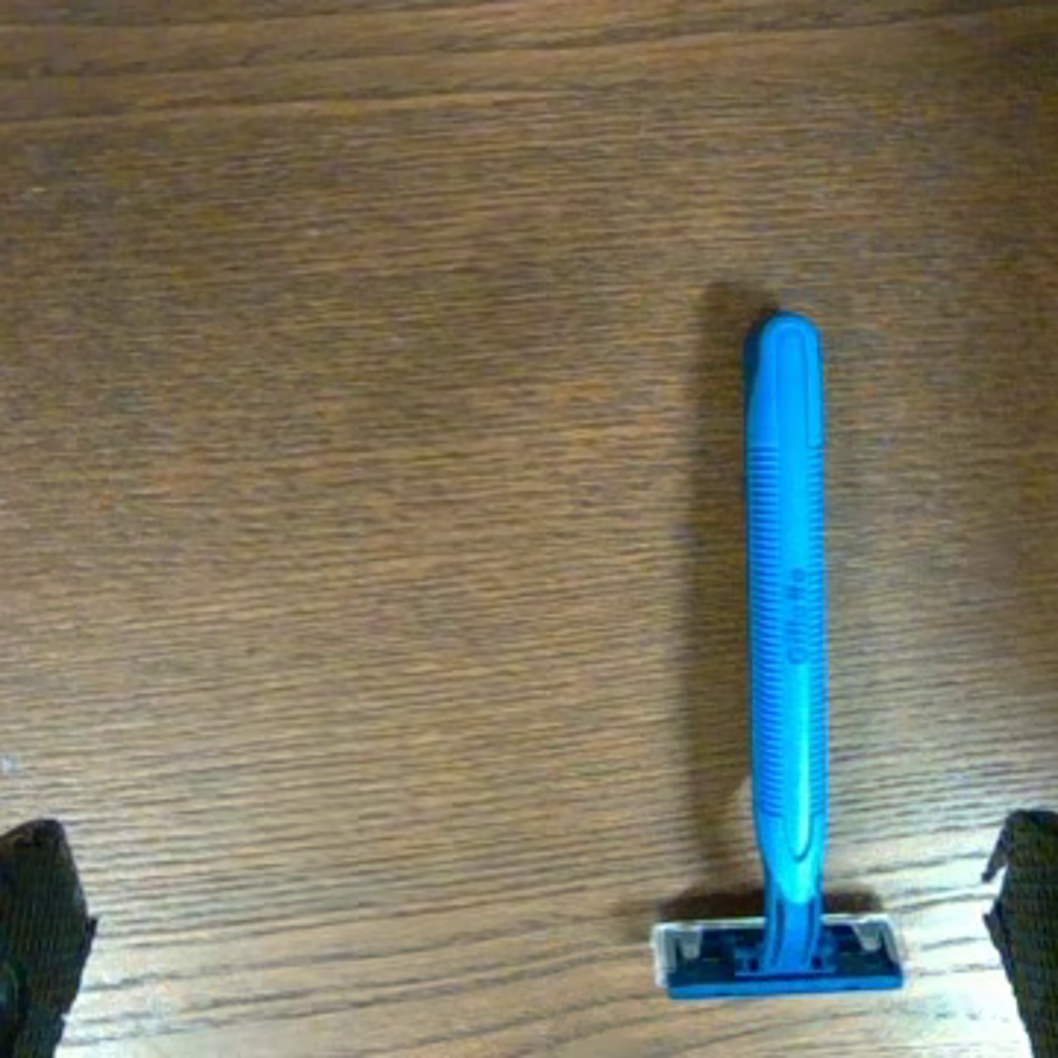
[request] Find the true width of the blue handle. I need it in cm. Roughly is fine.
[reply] around 1 centimeter
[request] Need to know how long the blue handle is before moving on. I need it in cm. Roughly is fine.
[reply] around 11 centimeters
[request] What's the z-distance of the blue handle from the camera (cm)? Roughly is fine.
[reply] around 14 centimeters
